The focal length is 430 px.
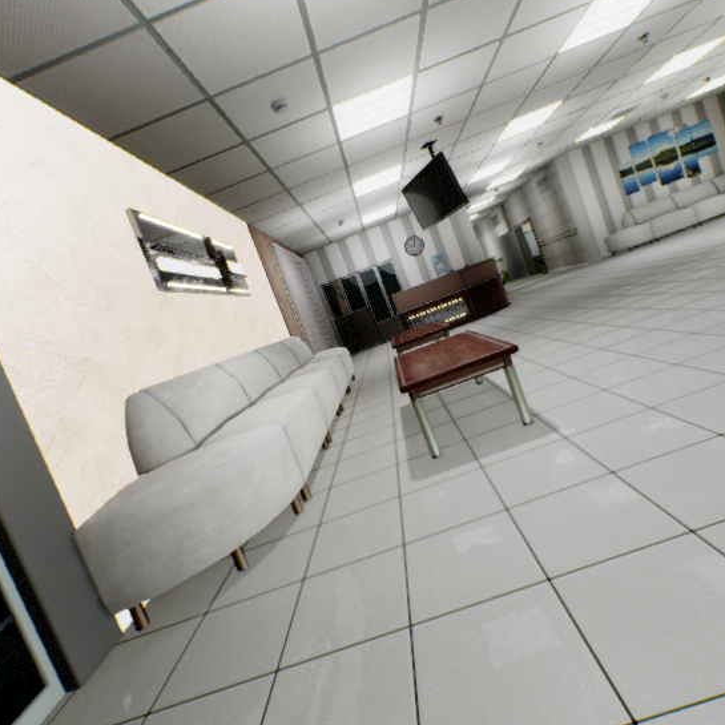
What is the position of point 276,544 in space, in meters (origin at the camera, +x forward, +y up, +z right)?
(2.52, -1.04, -0.49)

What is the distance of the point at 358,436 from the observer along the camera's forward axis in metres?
4.01

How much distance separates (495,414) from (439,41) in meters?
3.65

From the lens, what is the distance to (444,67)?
179 inches

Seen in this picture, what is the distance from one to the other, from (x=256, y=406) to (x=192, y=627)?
1822 millimetres

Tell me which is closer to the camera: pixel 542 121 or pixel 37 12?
pixel 37 12

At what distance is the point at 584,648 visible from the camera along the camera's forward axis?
1.18 meters

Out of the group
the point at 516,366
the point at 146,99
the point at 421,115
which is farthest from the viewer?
the point at 421,115

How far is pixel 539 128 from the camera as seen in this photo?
8.36 meters

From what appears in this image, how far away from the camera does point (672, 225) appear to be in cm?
1115

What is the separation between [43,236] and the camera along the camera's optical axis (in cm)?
263

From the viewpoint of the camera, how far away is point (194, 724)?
1479mm

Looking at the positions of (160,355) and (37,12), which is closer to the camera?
(37,12)

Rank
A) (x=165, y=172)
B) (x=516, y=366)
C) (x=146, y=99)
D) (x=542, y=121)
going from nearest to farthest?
1. (x=146, y=99)
2. (x=516, y=366)
3. (x=165, y=172)
4. (x=542, y=121)

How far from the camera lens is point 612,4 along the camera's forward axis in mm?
4478

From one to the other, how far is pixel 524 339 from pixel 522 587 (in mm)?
4389

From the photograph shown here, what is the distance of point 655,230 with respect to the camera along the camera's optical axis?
11204 mm

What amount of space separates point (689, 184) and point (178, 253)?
14.2 metres

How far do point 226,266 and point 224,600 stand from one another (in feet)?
13.4

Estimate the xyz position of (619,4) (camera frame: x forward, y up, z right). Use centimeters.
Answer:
(453, 405, 290)

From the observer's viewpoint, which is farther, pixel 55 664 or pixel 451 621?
pixel 55 664

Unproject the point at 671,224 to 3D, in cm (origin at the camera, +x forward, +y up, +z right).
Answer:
(1115, 378, 841)

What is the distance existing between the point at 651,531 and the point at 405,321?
807 centimetres
